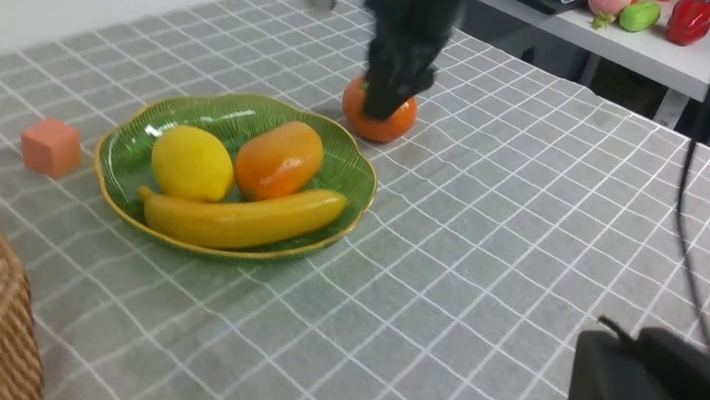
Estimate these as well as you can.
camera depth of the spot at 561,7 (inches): 50.5
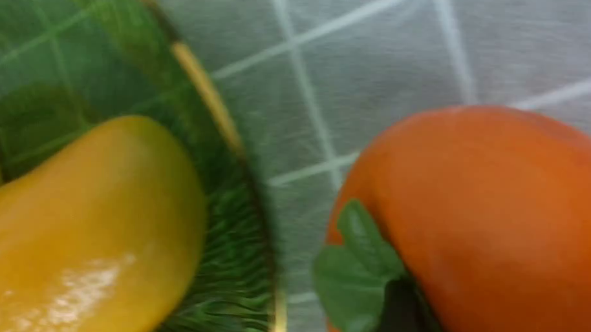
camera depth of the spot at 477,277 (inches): 3.9
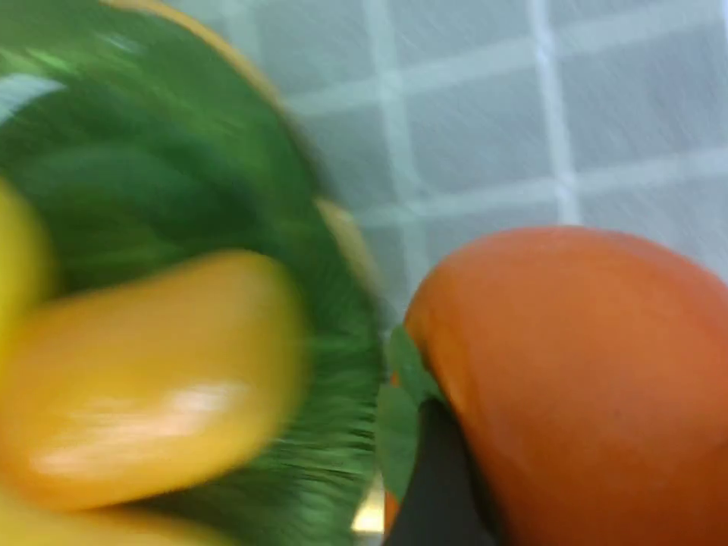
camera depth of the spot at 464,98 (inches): 8.6
